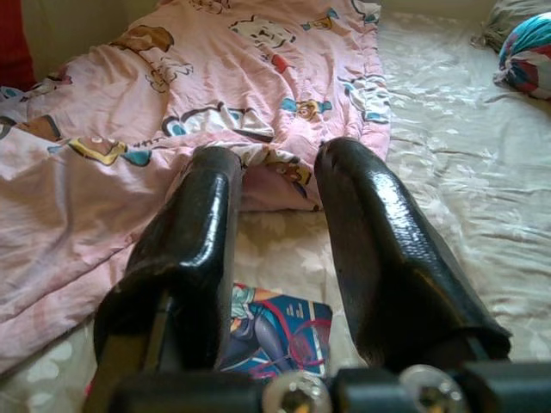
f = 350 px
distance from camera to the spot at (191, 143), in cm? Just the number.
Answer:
48.6
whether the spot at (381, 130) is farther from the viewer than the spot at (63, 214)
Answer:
yes
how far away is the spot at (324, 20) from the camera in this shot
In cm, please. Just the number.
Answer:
98.8
